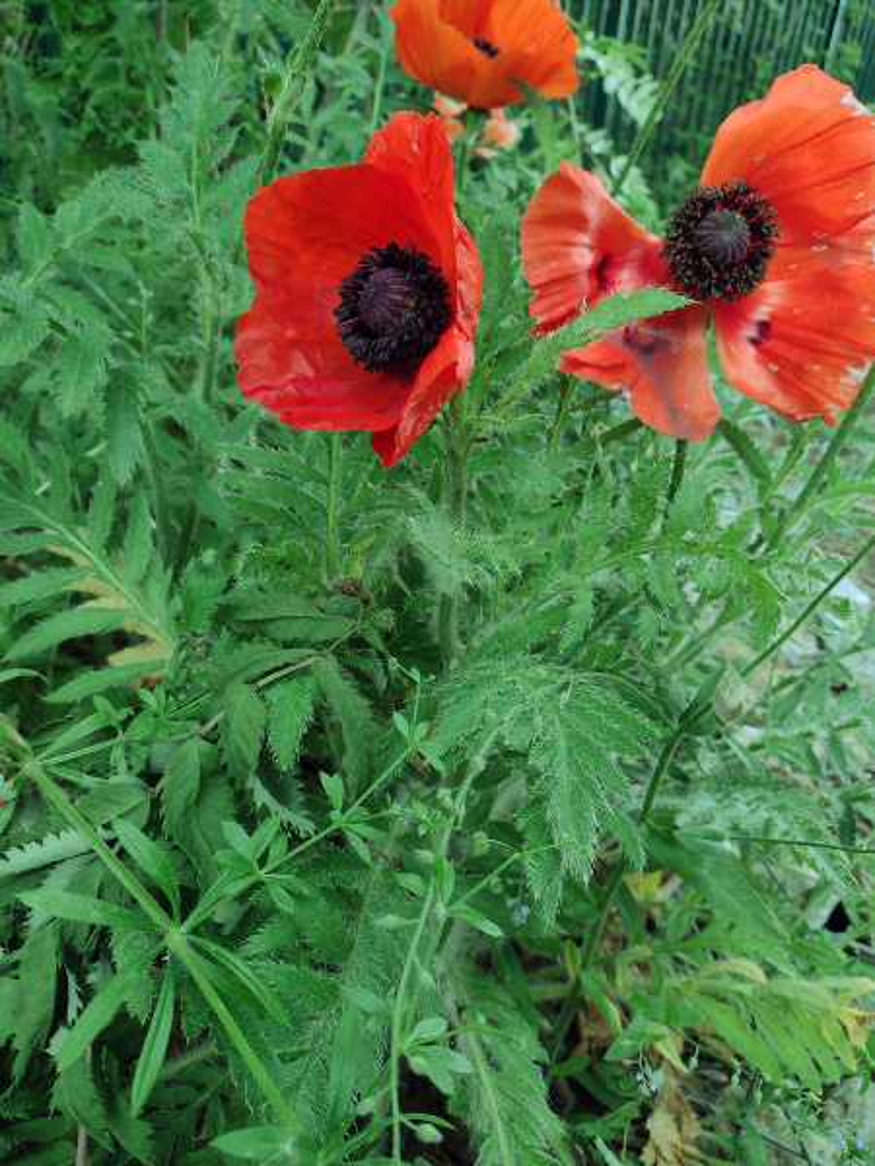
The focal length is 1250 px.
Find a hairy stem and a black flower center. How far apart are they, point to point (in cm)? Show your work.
Hairy stem: at (455, 519), depth: about 44.1 cm
Black flower center: at (393, 308), depth: about 44.2 cm
Gap across the image: about 7.8 cm
Depth gap = 44.2 - 44.1 = 0.1 cm
Total distance = sqrt(gap across the image^2 + depth gap^2) = sqrt(7.8^2 + 0.1^2) = 7.8 cm
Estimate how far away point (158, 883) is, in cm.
35.6
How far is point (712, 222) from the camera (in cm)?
51.5
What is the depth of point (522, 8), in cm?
56.5
